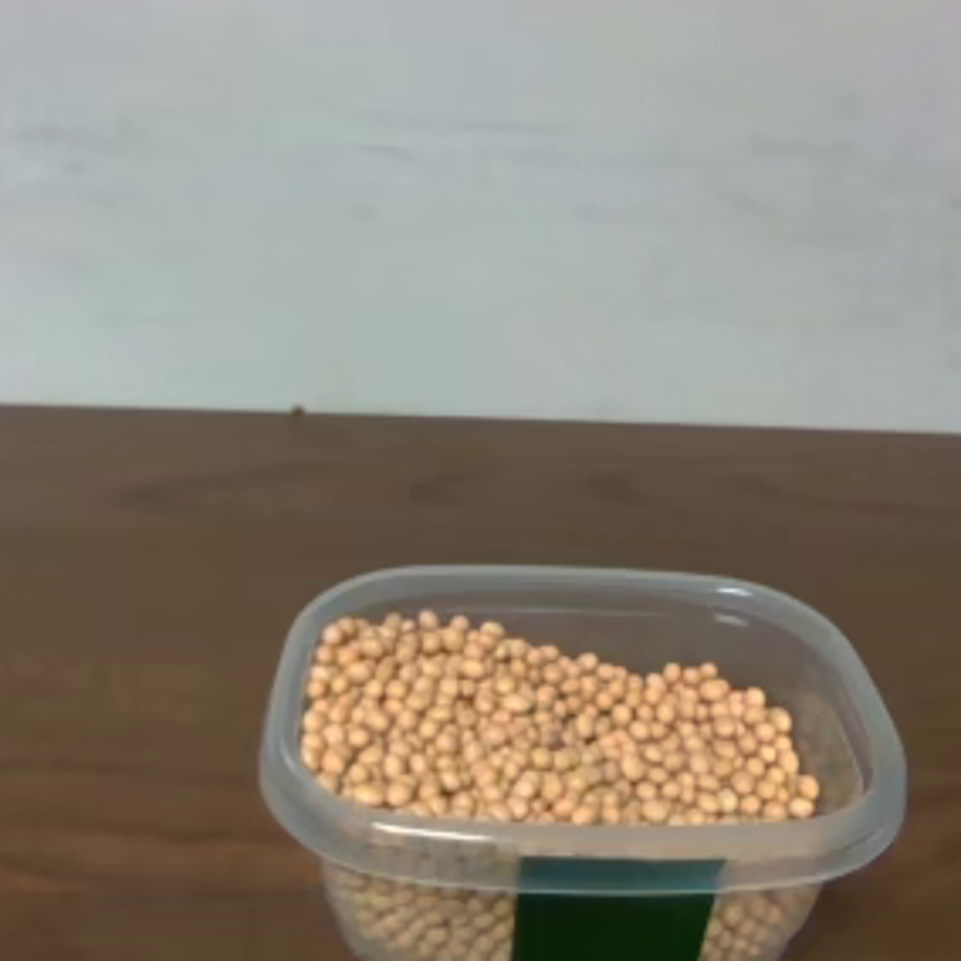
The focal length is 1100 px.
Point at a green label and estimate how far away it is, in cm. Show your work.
Location: (604, 949)
Edge pixels: (515, 911), (701, 942)
Span in the image = √((701 - 515)² + (942 - 911)²) = 189 px
Physical span ≈ 4.7 cm
Depth = focal length × physical span / span in the image = 1100 × 4.7 / 189 = 27.4 cm
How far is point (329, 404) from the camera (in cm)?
60.7
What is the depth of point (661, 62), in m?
0.533
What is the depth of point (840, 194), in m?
0.569
